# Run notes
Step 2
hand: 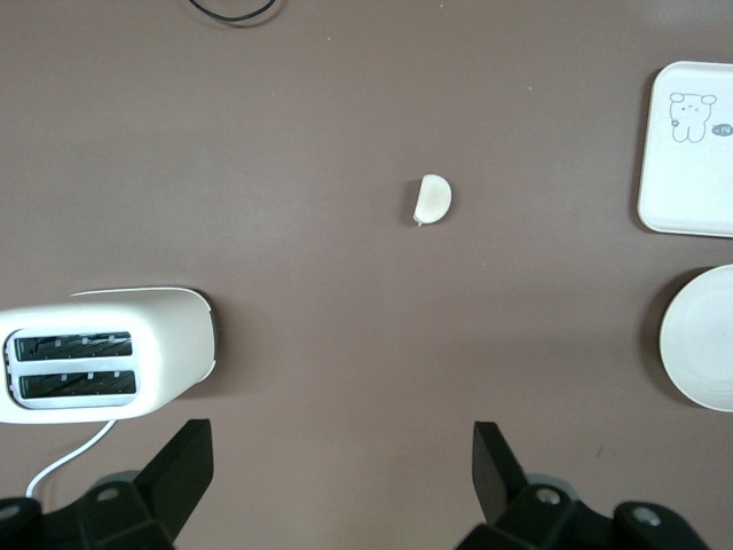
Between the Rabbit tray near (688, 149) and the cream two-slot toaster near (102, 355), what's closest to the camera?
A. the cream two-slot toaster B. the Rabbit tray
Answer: A
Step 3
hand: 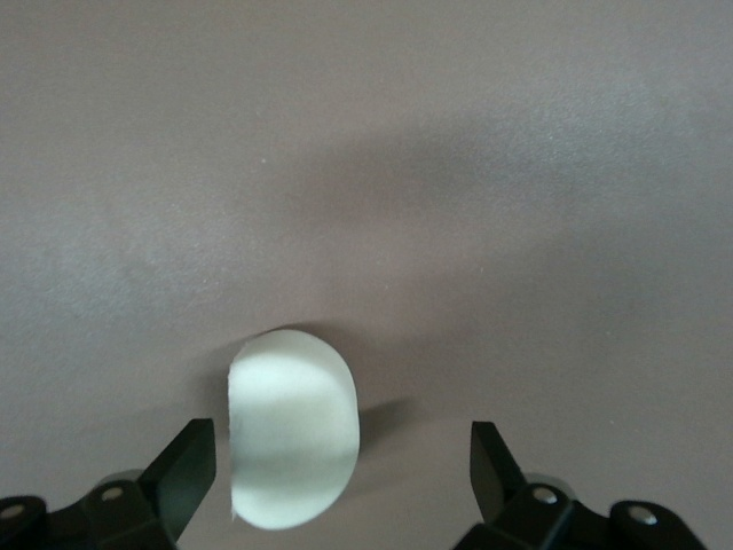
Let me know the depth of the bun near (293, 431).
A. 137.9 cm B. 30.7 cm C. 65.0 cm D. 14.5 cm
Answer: D
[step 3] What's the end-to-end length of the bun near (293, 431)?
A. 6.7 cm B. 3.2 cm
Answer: A
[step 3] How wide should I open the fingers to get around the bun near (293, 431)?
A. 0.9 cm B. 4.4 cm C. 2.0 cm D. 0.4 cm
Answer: B
